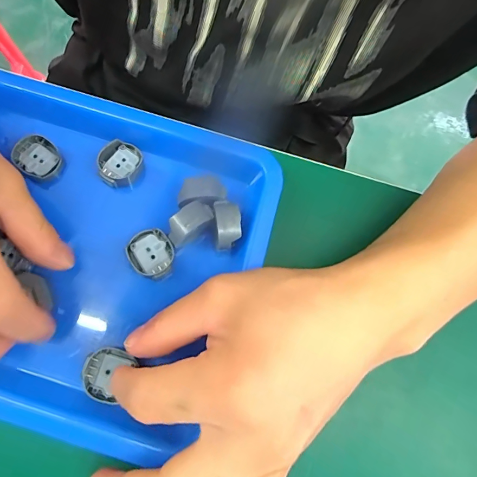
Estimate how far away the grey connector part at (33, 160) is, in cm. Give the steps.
Opposite edges: (10, 158), (62, 158)
Actual size ≈ 3.2 cm
Size in pixels = 62 - 10 = 52 px
Focal length ≈ 370 px
Distance from the camera = focal length · actual size / size in pixels = 370 · 3.2 / 52 = 22.8 cm
